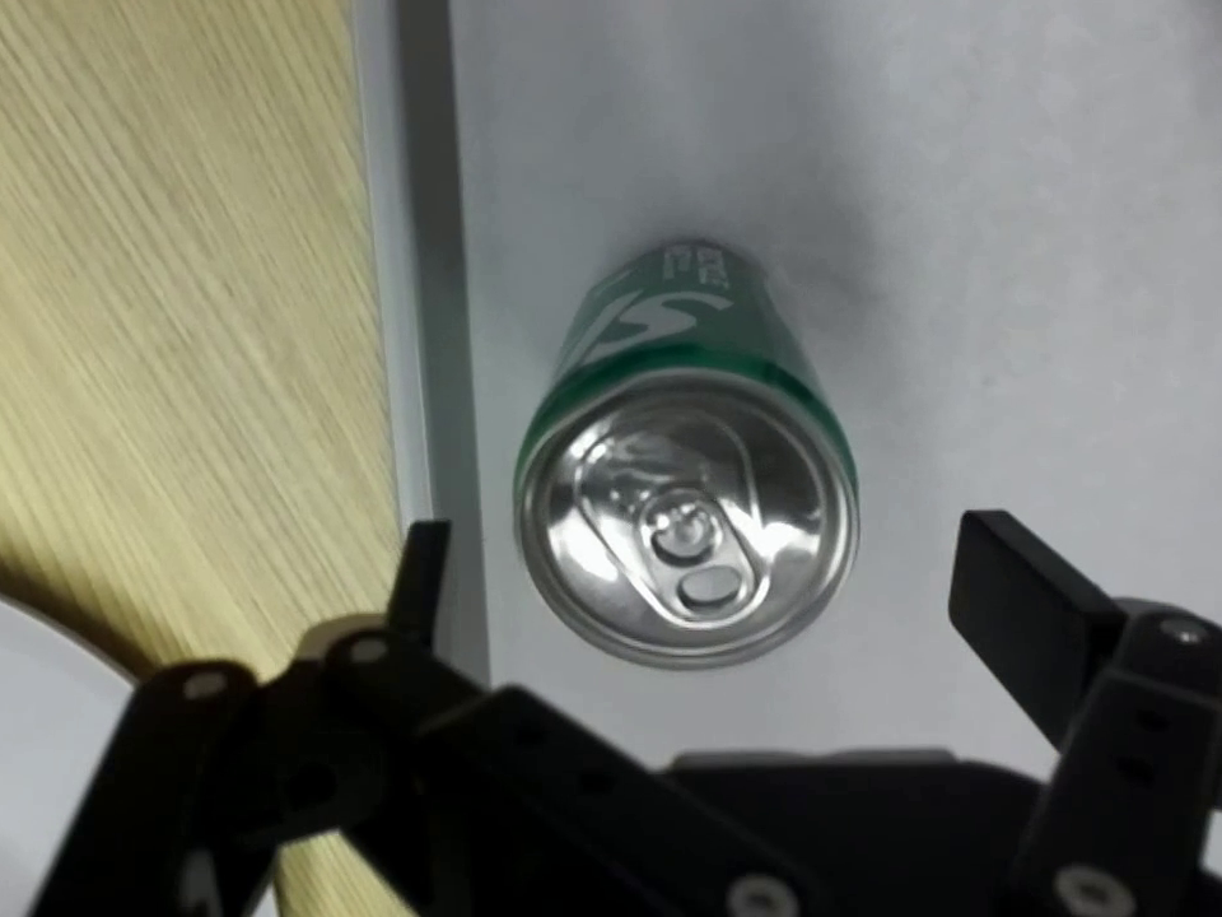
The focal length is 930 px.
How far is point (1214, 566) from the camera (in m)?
0.24
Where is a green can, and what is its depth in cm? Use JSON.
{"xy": [689, 513], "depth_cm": 14.7}
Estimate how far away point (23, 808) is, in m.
0.35
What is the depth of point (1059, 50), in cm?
20.5
